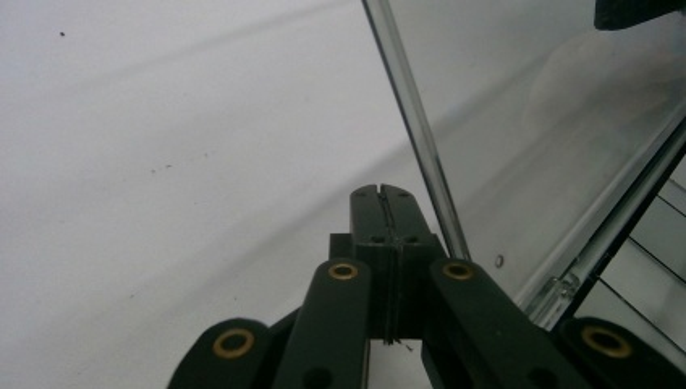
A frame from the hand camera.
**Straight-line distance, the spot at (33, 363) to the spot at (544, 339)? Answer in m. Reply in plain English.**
Measured point to point, the spot at (33, 363) and the spot at (544, 339) are 0.132 m apart.

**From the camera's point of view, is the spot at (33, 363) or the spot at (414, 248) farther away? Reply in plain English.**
Of the two, the spot at (414, 248) and the spot at (33, 363), the farther is the spot at (33, 363).

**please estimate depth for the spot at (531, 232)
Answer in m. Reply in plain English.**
The distance from the camera to the spot at (531, 232) is 0.155 m.

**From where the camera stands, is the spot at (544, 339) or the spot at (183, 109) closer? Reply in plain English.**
Of the spot at (544, 339) and the spot at (183, 109), the one in front from the camera's view is the spot at (544, 339).

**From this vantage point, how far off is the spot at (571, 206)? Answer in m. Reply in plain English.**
Along the camera's viewing axis, the spot at (571, 206) is 0.166 m out.

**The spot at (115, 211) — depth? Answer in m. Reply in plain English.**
Along the camera's viewing axis, the spot at (115, 211) is 0.129 m out.

